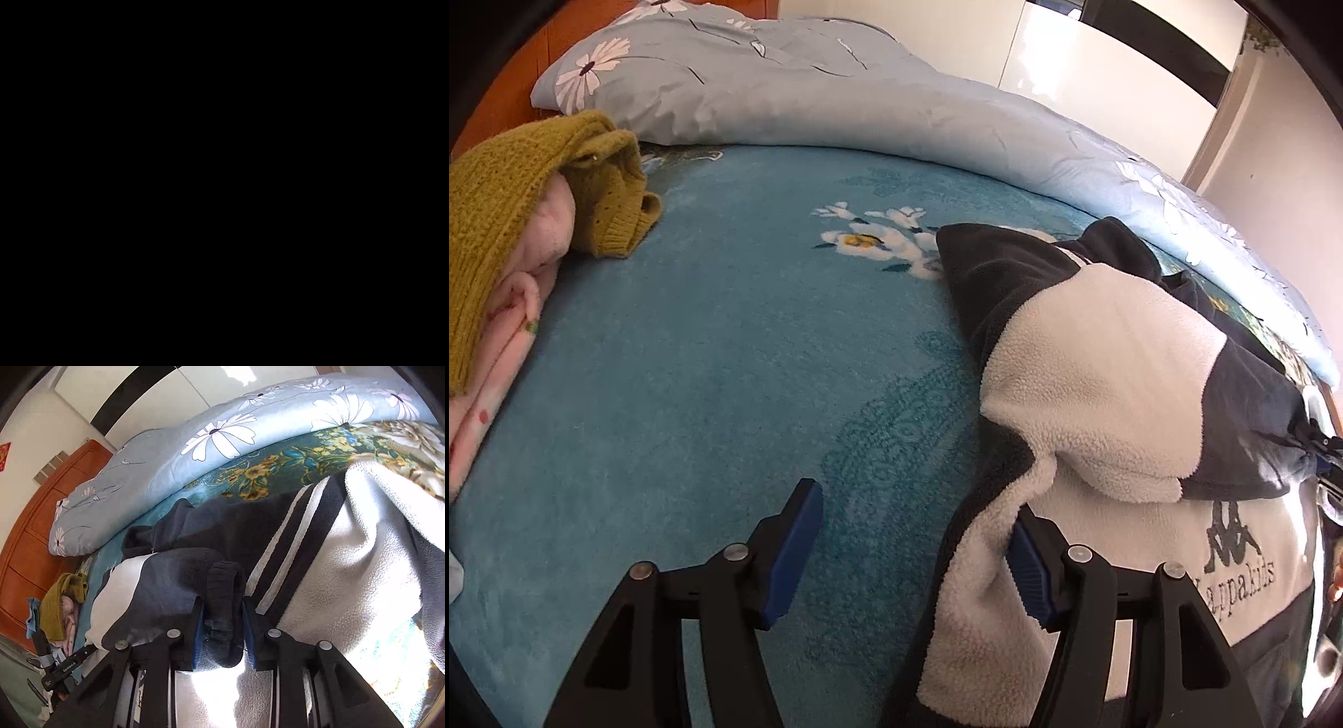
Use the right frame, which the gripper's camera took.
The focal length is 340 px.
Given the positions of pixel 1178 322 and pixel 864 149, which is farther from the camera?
pixel 864 149

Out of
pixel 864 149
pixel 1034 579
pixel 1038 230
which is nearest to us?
pixel 1034 579

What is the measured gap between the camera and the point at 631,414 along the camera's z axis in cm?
12.5

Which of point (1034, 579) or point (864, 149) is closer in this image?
point (1034, 579)

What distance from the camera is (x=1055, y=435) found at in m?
0.107

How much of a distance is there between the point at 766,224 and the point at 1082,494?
0.263 meters

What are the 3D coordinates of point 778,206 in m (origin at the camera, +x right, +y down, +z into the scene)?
(-0.098, -0.151, 0.235)

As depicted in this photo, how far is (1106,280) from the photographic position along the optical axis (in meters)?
0.174

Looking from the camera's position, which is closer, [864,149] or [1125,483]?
[1125,483]

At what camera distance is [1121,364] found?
127 mm

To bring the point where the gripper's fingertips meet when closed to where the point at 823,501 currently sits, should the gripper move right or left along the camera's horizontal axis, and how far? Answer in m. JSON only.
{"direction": "left", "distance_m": 0.029}

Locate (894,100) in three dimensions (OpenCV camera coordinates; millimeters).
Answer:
(-7, -350, 296)

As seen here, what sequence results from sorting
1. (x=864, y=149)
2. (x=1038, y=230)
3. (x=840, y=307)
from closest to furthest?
(x=840, y=307) → (x=1038, y=230) → (x=864, y=149)

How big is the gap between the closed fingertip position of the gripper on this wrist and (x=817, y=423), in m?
0.043

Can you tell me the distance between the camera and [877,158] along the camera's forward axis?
12.26 inches

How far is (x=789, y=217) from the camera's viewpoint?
0.227 meters

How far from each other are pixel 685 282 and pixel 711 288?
0.022 m

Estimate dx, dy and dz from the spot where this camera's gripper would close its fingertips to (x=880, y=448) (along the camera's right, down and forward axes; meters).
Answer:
(-0.008, -0.013, 0.008)

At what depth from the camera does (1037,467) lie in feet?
0.342

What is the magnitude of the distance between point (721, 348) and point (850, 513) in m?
0.104

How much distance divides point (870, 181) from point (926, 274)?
15.1cm

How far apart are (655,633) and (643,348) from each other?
0.154 metres

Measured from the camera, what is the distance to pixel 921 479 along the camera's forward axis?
0.134 metres

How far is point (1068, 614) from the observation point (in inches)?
2.33

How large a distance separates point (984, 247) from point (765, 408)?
14.8 cm

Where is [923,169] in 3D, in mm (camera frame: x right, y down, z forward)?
(23, -238, 308)

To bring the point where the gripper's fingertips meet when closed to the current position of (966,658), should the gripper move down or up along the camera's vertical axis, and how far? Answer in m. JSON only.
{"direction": "down", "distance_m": 0.048}
